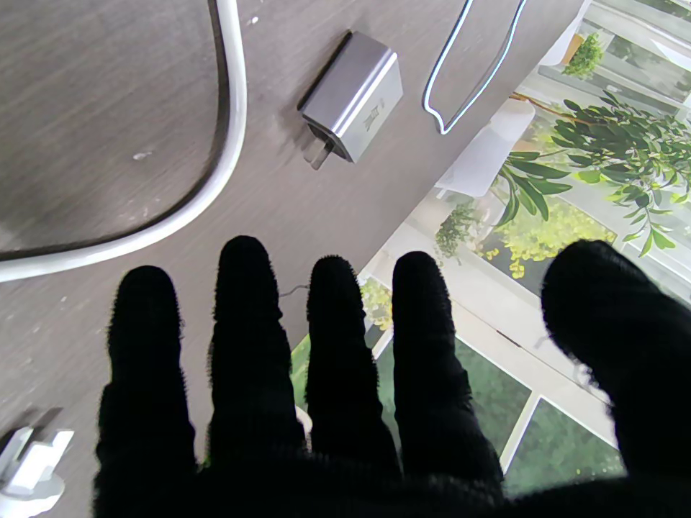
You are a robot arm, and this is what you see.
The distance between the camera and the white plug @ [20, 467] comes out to 0.161 m.
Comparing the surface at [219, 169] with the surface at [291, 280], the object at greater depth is the surface at [291, 280].
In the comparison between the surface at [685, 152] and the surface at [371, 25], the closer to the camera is the surface at [371, 25].
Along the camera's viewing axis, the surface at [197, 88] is 0.145 m out.
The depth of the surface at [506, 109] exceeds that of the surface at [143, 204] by 0.624 m.
